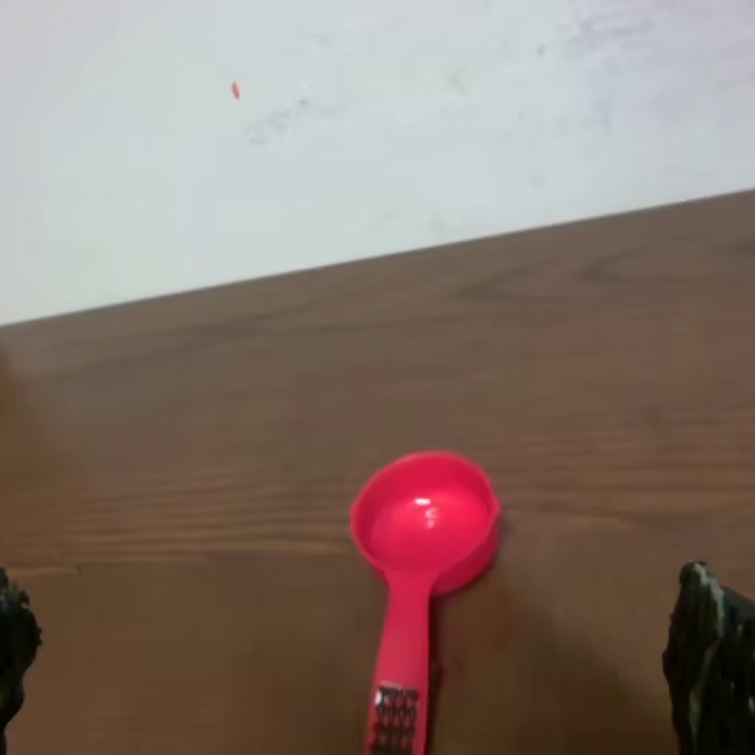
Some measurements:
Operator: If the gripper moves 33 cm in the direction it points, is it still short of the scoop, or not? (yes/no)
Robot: no
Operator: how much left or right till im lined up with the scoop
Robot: For the scoop: 3.4 cm to the right.
